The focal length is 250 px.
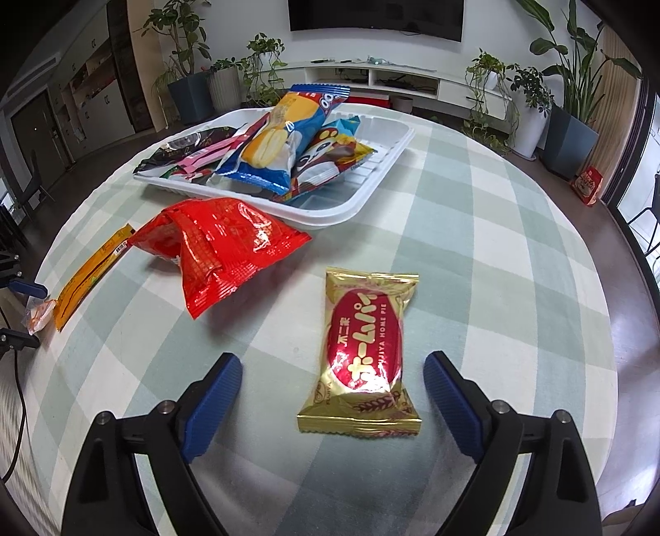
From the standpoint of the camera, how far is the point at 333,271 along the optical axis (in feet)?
0.441

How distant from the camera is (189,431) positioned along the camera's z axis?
60 mm

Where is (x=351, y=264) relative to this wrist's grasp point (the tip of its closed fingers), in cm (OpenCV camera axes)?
(1.2, -5.0, 2.6)

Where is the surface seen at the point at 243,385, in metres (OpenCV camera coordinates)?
(-0.043, 0.049, 0.114)

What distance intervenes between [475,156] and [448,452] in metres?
0.324

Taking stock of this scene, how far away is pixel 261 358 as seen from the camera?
122 mm

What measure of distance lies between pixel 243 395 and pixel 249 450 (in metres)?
0.028

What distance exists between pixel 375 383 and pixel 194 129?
0.504 metres

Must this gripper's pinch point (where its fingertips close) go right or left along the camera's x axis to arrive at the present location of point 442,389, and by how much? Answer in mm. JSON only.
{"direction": "right", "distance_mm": 44}

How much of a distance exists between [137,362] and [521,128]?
2198 millimetres

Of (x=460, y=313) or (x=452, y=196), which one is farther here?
(x=452, y=196)

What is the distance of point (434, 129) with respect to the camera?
0.995ft

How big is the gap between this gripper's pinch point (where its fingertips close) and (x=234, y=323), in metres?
0.057

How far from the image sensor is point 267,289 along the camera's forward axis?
0.146m

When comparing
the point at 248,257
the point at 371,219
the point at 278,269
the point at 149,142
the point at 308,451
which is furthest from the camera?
the point at 149,142

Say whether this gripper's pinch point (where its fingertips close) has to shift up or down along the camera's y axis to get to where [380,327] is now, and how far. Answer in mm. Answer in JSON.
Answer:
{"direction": "up", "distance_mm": 19}

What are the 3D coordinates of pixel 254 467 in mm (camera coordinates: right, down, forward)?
(-35, 83, 90)

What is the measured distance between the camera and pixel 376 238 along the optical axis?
168mm

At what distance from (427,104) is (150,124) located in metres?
3.011

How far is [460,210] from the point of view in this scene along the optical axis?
0.188 metres

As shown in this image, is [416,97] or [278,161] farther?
[416,97]

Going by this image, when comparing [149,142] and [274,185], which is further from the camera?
[149,142]

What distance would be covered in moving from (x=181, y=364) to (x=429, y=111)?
2.267 meters

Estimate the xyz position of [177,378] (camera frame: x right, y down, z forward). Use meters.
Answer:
(-0.085, 0.051, 0.114)

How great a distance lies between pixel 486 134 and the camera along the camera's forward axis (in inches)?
52.69

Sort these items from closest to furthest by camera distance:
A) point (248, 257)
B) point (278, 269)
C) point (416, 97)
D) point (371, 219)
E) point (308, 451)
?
1. point (308, 451)
2. point (248, 257)
3. point (278, 269)
4. point (371, 219)
5. point (416, 97)

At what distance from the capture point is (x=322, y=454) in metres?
0.094
